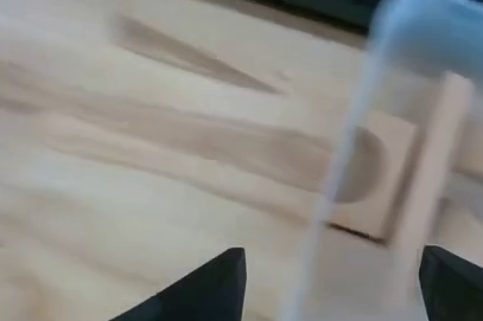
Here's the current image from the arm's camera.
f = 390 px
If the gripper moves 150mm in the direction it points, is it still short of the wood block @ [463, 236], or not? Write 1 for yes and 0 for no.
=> 0
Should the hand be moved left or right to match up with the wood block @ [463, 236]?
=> right
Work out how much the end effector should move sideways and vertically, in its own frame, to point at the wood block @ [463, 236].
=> right 77mm; down 34mm
